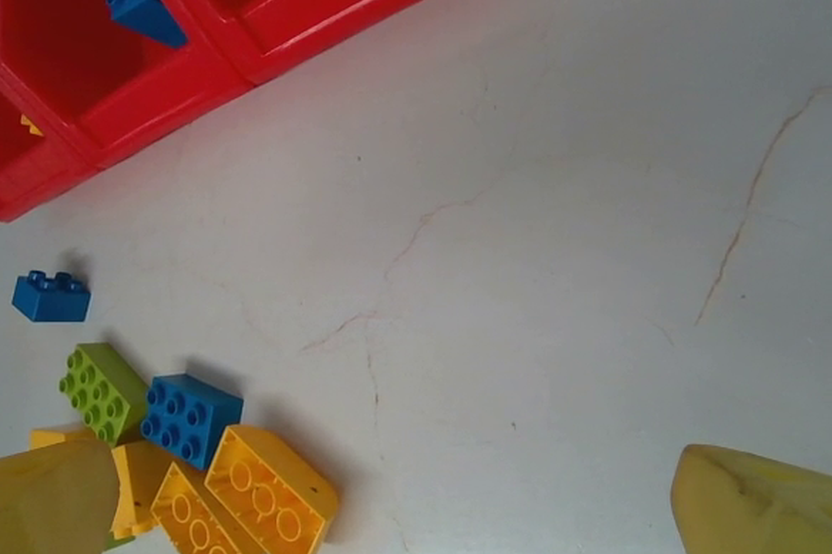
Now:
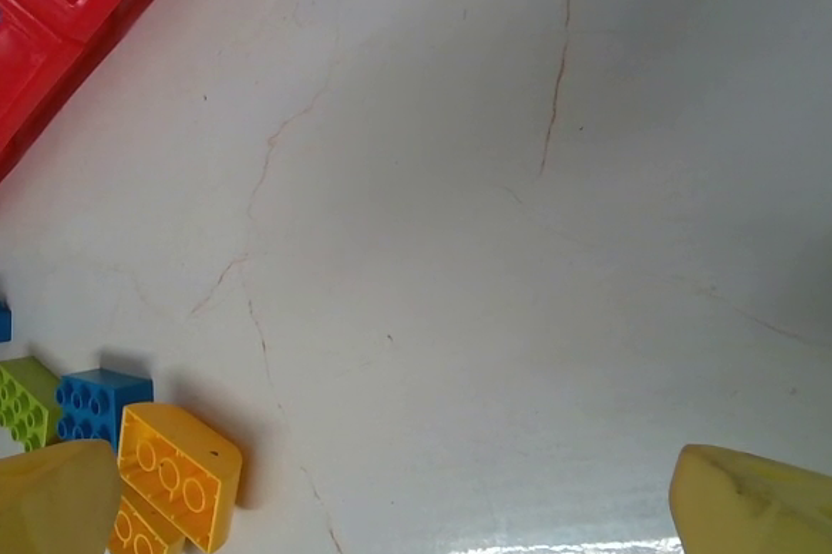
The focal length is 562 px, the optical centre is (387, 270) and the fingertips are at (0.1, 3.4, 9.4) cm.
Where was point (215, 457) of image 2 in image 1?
[315, 493]
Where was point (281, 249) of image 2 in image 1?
[413, 318]
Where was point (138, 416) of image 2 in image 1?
[241, 438]
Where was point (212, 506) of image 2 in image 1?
[310, 540]
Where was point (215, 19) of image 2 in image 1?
[385, 91]
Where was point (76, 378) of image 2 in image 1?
[168, 382]
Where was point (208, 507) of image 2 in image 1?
[303, 539]
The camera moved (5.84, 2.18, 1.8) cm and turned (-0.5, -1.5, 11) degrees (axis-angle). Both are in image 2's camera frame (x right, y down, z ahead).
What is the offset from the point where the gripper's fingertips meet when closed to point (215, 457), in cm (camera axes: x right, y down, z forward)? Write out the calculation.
In image 1: (315, 493)
Lens distortion: small
Corrected for the turn = (315, 493) rotated by (0.5, 1.5, -11) degrees = (373, 495)
Shift in x = 373 − 215 = 158 px
Pixels from centre = 373 − 387 = -14 px
Depth = (focal length × move right − pixels from centre × move ahead) / shift = (562 × 5.84 − (-14) × 1.8) / 158 = (3282.08 − (-25.2)) / 158 = 3307.28 / 158 = 20.9 cm
Right of the camera = (x − centre x) × depth / focal length = (215 − 387) × 20.9 / 562 = -6.4 cm
Down from the camera = (y − centre y) × depth / focal length = (457 − 270) × 20.9 / 562 = 7.0 cm
From the fingertips = (right, down, depth) − fingertips = (-6.4, 7.0, 20.9) − (0.1, 3.4, 9.4) = (-6.5, 3.6, 11.5) cm
Between the fingers? no
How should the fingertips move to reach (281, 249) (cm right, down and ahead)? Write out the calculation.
In image 1: (413, 318)
Lens distortion: small
Corrected for the turn = (413, 318) rotated by (0.5, 1.5, -11) degrees = (436, 306)
Shift in x = 436 − 281 = 155 px
Pixels from centre = 436 − 387 = 49 px
Depth = (focal length × move right − pixels from centre × move ahead) / shift = (562 × 5.84 − 49 × 1.8) / 155 = (3282.08 − 88.2) / 155 = 3193.88 / 155 = 20.6 cm
Right of the camera = (x − centre x) × depth / focal length = (281 − 387) × 20.6 / 562 = -3.9 cm
Down from the camera = (y − centre y) × depth / focal length = (249 − 270) × 20.6 / 562 = -0.8 cm
From the fingertips = (right, down, depth) − fingertips = (-3.9, -0.8, 20.6) − (0.1, 3.4, 9.4) = (-4.0, -4.2, 11.2) cm
Between the fingers? no
